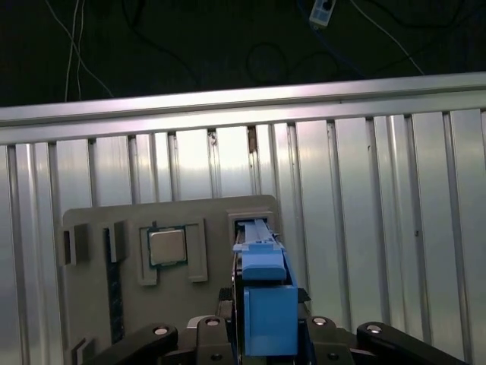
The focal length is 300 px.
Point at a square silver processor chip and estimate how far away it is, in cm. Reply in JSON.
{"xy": [168, 243], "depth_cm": 28.1}
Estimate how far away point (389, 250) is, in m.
0.302
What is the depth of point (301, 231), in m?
0.304
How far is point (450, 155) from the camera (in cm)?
30.7
